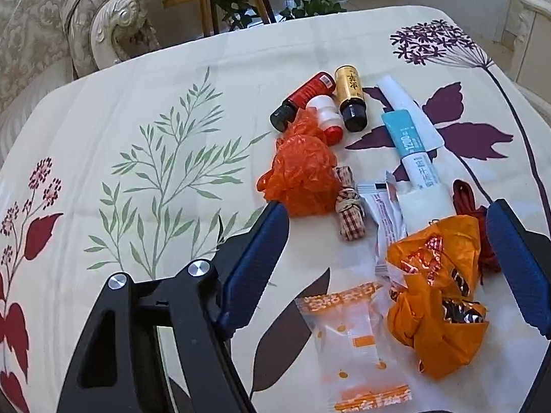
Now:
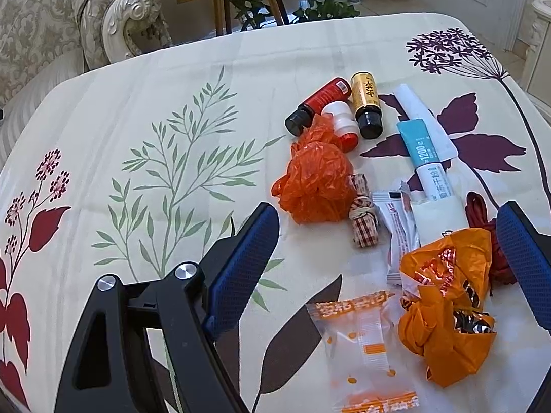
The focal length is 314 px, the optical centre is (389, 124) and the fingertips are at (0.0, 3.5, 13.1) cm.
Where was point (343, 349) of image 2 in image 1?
[332, 342]
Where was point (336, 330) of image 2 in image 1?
[325, 324]
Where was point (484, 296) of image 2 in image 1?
[474, 285]
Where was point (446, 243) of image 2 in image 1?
[432, 232]
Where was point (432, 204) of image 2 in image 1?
[418, 193]
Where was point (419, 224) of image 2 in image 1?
[405, 214]
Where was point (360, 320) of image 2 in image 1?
[348, 313]
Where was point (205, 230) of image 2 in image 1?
[194, 229]
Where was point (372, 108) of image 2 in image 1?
[356, 100]
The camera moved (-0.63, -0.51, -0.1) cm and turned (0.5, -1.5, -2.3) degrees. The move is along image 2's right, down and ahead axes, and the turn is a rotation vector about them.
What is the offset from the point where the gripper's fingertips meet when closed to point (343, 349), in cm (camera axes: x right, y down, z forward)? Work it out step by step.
Match in image 1: (332, 342)
Lens distortion: too large to triangulate
Depth ≈ 13.4 cm
Right of the camera ≈ -2.5 cm
Down from the camera ≈ 11.9 cm
Offset = (right, down, depth) - fingertips = (-2.5, 11.9, 13.4) - (0.0, 3.5, 13.1) = (-2.5, 8.4, 0.3) cm
Between the fingers? no
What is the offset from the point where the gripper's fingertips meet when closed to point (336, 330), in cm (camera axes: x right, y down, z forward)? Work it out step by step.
Match in image 1: (325, 324)
Lens distortion: too large to triangulate
Depth ≈ 14.4 cm
Right of the camera ≈ -2.9 cm
Down from the camera ≈ 11.3 cm
Offset = (right, down, depth) - fingertips = (-2.9, 11.3, 14.4) - (0.0, 3.5, 13.1) = (-2.9, 7.8, 1.3) cm
Between the fingers? no
